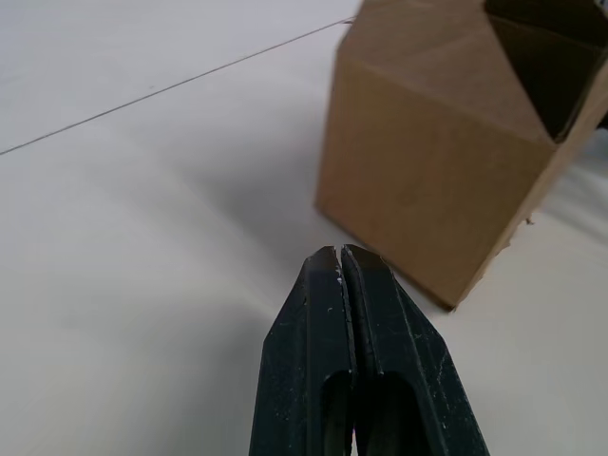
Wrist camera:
<question>Work out how far pixel (469, 108) is from the camera's viewpoint. A rough figure will do.</question>
<answer>About 90 mm from the camera.</answer>
<question>What is the distance between the box at (446, 161) and pixel (483, 128), measured point to point? A rough figure will do.</question>
<answer>I get 13 mm.</answer>
<question>Ranking pixel (413, 347) and pixel (395, 49) by distance from the camera, which comes out farther?</question>
<answer>Pixel (395, 49), by depth.</answer>
